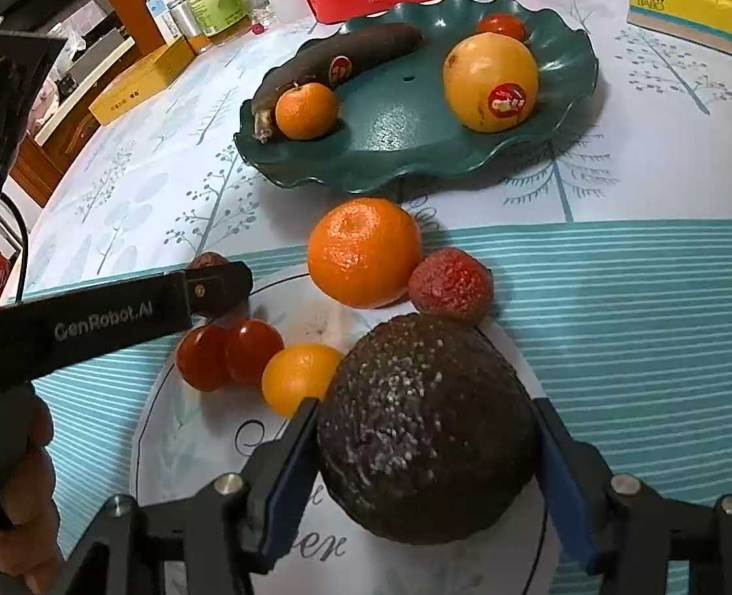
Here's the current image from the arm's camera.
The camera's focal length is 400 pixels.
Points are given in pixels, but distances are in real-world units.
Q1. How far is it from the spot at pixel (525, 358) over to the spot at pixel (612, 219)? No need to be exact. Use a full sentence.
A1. Taking depth into account, the spot at pixel (525, 358) and the spot at pixel (612, 219) are 8 centimeters apart.

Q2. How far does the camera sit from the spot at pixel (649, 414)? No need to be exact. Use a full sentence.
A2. The camera is separated from the spot at pixel (649, 414) by 11 centimeters.

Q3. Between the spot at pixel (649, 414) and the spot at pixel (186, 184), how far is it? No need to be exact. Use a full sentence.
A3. The real-world distance between the spot at pixel (186, 184) and the spot at pixel (649, 414) is approximately 32 centimeters.

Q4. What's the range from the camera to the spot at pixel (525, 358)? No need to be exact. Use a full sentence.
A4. The camera is separated from the spot at pixel (525, 358) by 14 centimeters.

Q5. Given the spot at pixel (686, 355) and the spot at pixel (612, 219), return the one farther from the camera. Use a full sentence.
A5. Looking at the spot at pixel (686, 355) and the spot at pixel (612, 219), the one further back is the spot at pixel (612, 219).

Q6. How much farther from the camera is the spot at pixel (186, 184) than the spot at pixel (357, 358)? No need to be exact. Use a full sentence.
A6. The spot at pixel (186, 184) is more remote from the camera than the spot at pixel (357, 358) by 18 centimeters.

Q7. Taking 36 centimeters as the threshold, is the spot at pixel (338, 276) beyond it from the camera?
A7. No

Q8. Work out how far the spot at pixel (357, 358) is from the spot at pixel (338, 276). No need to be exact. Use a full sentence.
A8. The distance from the spot at pixel (357, 358) to the spot at pixel (338, 276) is 5 centimeters.

